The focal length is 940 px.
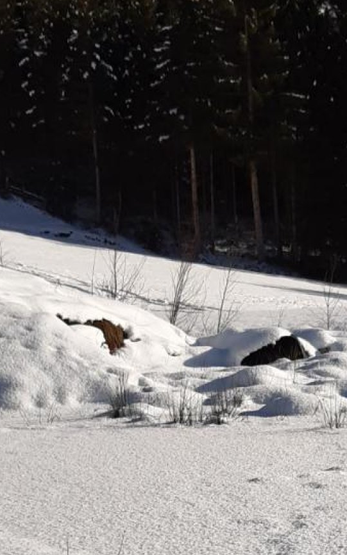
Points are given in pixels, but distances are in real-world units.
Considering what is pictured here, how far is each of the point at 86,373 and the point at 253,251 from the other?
74.1 ft

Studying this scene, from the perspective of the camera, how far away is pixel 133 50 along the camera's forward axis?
3259 cm

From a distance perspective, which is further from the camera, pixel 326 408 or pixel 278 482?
pixel 326 408

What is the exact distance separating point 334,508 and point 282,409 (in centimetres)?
291

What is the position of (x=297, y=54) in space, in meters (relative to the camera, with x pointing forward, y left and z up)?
(31.31, -4.13, 7.37)

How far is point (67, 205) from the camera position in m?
32.3

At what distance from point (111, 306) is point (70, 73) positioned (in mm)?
22813

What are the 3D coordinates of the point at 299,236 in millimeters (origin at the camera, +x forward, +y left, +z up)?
(30525, -4106, 1315)

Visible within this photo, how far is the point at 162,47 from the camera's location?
31.3 meters

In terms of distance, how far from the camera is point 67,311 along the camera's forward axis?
31.9 feet

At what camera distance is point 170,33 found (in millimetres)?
31287

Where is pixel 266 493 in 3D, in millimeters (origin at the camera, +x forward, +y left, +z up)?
(4628, -460, -1072)

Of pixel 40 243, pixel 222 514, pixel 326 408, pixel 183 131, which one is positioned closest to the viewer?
pixel 222 514

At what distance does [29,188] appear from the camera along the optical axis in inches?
1315

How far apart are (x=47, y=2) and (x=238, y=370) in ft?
94.2

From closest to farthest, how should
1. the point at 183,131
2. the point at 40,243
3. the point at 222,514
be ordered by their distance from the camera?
the point at 222,514 → the point at 40,243 → the point at 183,131

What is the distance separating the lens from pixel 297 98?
1159 inches

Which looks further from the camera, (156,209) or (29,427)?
(156,209)

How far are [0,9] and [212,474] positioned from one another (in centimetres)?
3166

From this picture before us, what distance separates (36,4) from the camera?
113ft

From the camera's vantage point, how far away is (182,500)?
4588 mm

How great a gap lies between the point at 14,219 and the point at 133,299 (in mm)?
15571
